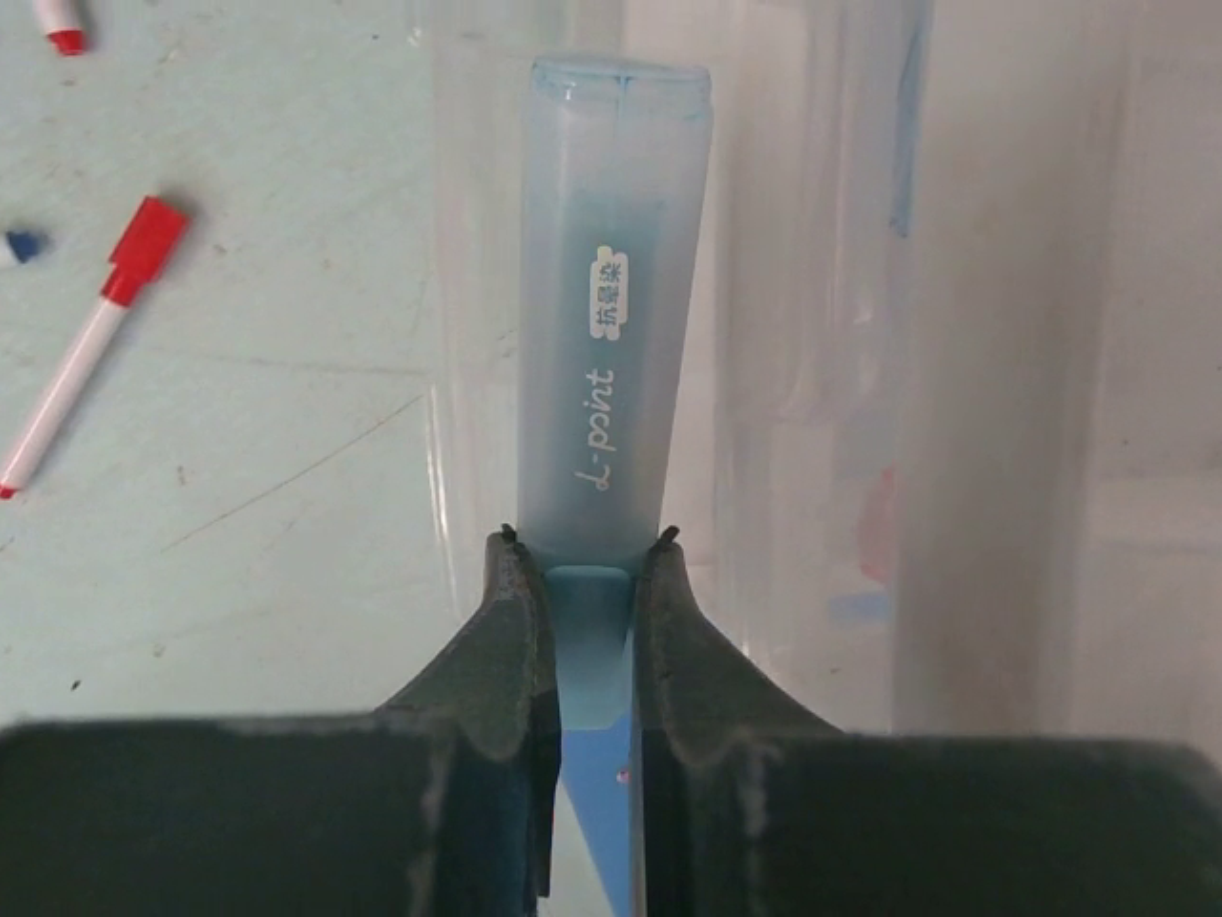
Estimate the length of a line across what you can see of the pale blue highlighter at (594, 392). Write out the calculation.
Actual size ≈ 2.2 cm
Opposite edges: (519, 390), (674, 396)
Size in the image = sqrt((674 - 519)^2 + (396 - 390)^2) = 155 px
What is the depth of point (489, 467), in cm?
30.6
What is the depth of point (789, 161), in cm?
16.6
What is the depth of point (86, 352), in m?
0.253
